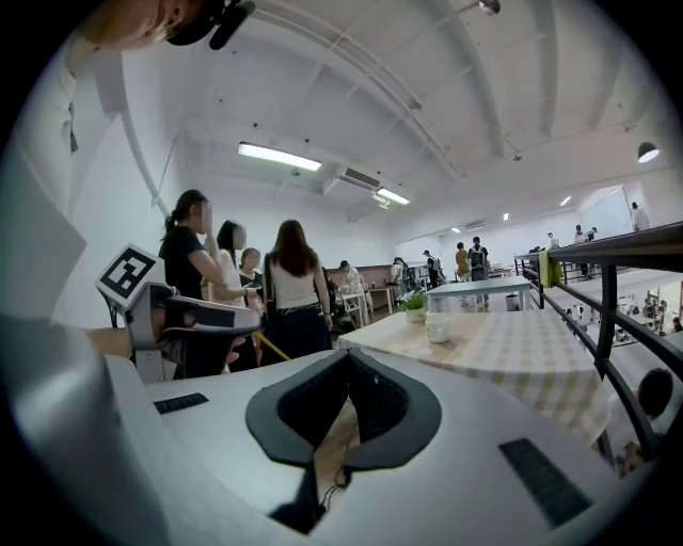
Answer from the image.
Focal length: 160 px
Seen from the camera, which is farther off, the cup or pixel (239,164)? Format: JSON Answer: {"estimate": "pixel (239,164)"}
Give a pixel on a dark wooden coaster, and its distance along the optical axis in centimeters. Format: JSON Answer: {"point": null, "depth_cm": null}
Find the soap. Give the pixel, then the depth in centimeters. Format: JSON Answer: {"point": null, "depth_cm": null}
